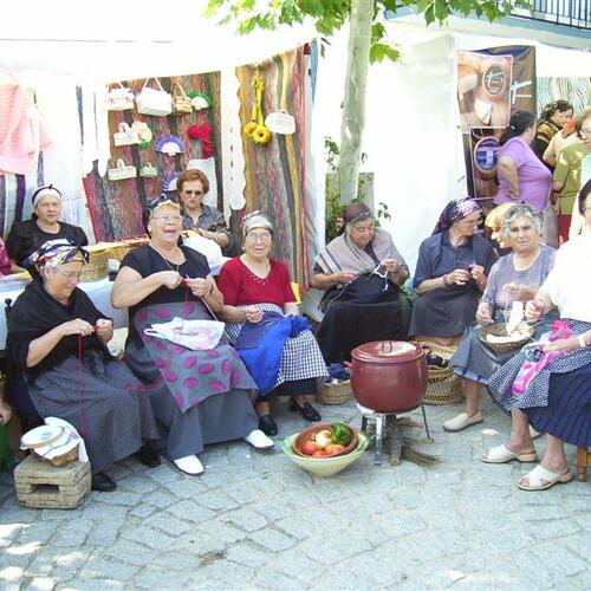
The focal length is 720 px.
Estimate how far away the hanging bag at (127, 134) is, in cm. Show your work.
Edges: (112, 134), (137, 134)
Real size ≈ 19.1 cm
Size in the image = 137 - 112 = 25 px
Depth = focal length * real size / size in the image = 720 * 19.1 / 25 = 550.1 cm
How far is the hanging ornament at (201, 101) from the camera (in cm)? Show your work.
Edges: (190, 101), (212, 101)
Real size ≈ 17.2 cm
Size in the image = 212 - 190 = 22 px
Depth = focal length * real size / size in the image = 720 * 17.2 / 22 = 562.9 cm
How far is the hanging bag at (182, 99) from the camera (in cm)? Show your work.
Edges: (178, 81), (180, 114)
Real size ≈ 25.6 cm
Size in the image = sqrt((180 - 178)^2 + (114 - 81)^2) = 33 px
Depth = focal length * real size / size in the image = 720 * 25.6 / 33 = 558.5 cm
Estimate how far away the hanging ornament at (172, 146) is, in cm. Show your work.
Edges: (154, 145), (185, 145)
Real size ≈ 23.9 cm
Size in the image = 185 - 154 = 31 px
Depth = focal length * real size / size in the image = 720 * 23.9 / 31 = 555.1 cm
